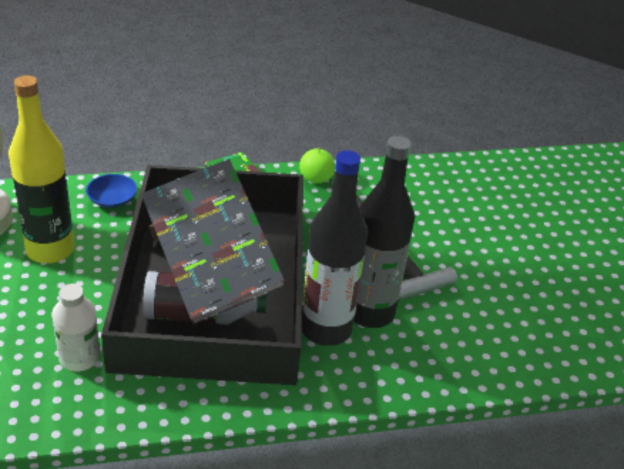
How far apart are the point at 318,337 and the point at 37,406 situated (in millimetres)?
390

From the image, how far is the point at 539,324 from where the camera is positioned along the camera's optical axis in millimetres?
1263

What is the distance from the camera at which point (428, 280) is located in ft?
4.20

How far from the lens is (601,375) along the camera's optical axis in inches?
47.12

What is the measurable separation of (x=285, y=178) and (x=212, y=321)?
1.008ft

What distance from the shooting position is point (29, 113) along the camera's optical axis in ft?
3.68

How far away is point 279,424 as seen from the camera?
108.4cm

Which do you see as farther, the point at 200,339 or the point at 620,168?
the point at 620,168

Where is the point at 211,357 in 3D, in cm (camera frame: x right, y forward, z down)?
(-13.3, 109.9, 16.1)

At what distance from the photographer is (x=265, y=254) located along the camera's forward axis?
1.15 m

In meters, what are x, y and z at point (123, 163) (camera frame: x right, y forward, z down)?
(-0.599, 2.603, -0.225)

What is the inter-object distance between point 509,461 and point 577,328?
71.6 centimetres

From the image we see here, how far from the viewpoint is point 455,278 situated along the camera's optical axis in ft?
4.25

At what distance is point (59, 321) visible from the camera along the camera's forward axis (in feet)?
3.50

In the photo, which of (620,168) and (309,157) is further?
(620,168)

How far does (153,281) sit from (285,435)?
0.28 metres

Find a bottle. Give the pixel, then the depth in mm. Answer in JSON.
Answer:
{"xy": [385, 238], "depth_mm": 1117}

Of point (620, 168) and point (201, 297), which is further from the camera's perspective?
point (620, 168)
